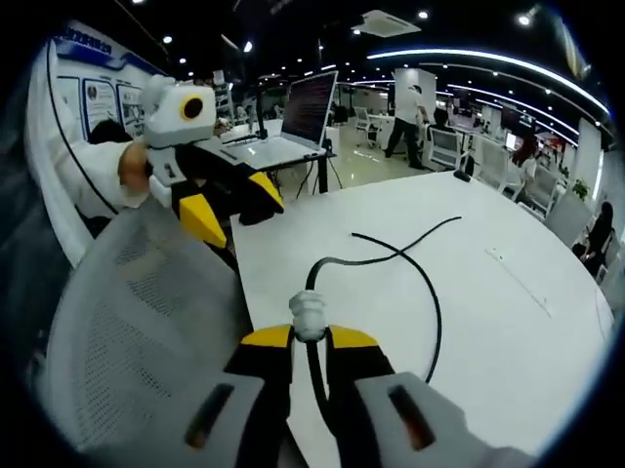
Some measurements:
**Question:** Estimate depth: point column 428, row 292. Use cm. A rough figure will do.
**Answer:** 34

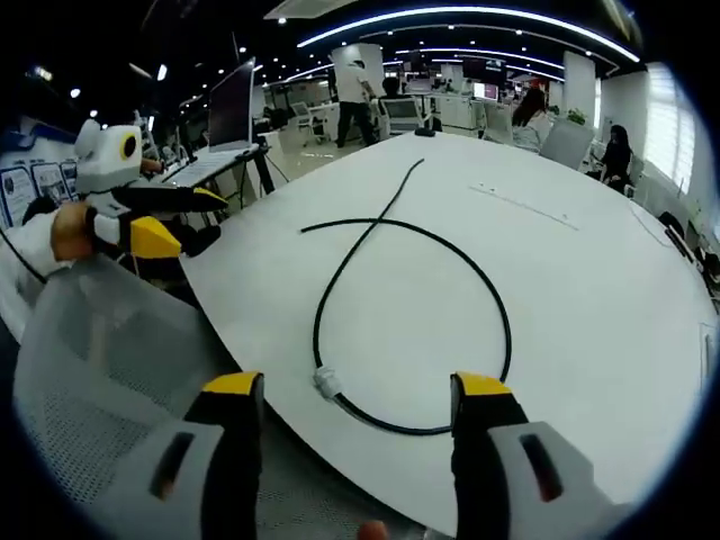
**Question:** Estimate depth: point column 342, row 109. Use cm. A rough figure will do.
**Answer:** 304

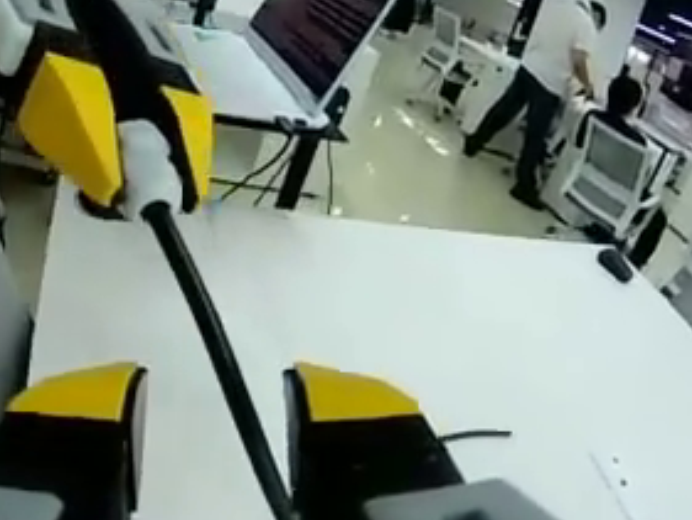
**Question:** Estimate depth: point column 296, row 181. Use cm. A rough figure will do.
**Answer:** 84

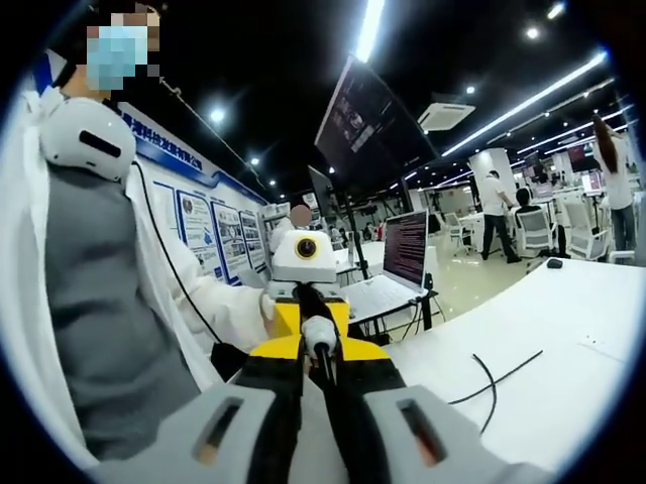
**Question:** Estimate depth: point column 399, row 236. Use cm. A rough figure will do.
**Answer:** 76

